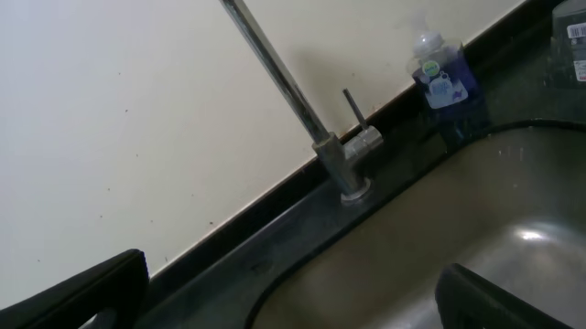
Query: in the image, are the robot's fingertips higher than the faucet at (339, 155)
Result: no
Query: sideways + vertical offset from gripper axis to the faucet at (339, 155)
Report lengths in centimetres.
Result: right 5.8 / down 10.1
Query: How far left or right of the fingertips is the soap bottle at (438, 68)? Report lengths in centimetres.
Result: right 20.2
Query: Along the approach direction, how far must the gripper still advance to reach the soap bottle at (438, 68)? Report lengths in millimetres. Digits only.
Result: 377
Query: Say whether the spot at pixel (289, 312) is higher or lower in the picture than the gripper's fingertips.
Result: lower
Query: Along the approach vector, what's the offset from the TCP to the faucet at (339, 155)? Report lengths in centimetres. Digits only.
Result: 29.3
